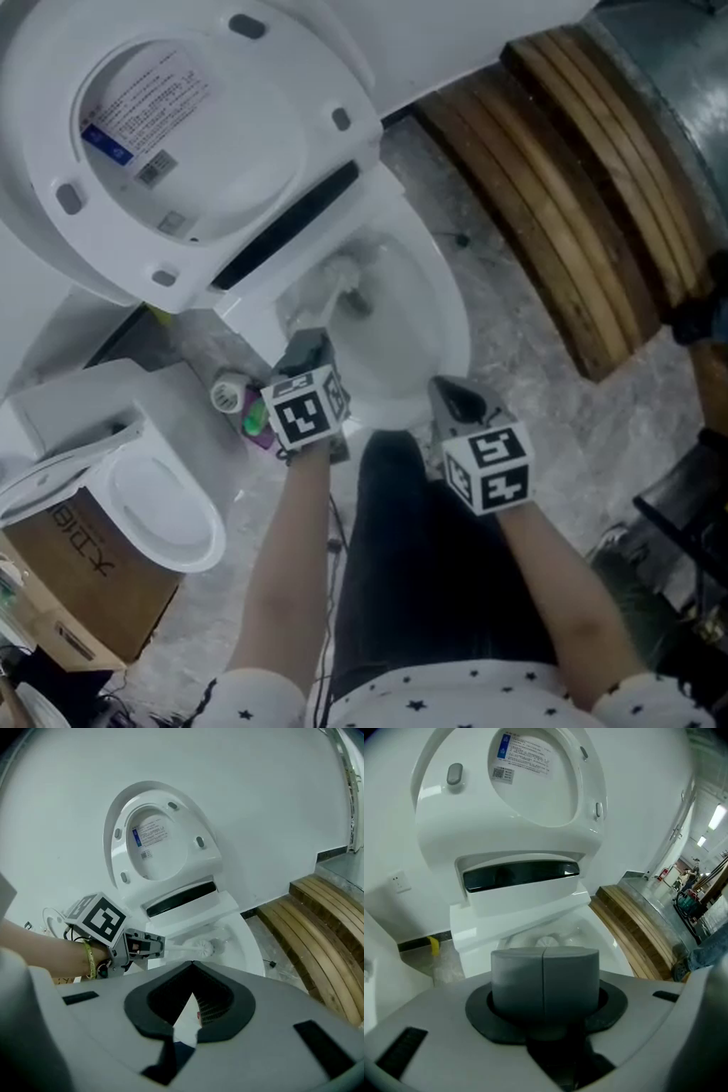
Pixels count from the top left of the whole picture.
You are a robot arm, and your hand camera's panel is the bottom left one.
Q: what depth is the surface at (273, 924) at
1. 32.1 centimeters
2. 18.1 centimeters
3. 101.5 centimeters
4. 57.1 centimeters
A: 4
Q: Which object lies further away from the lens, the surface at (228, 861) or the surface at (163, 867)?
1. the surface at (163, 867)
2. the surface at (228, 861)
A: 2
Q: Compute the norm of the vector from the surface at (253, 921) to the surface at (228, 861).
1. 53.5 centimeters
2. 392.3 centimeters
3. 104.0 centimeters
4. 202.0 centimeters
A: 1
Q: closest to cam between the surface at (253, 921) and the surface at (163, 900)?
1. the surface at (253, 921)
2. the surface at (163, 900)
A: 2
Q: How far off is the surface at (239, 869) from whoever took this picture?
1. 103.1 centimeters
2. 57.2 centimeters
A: 2
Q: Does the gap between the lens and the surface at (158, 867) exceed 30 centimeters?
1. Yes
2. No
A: 1
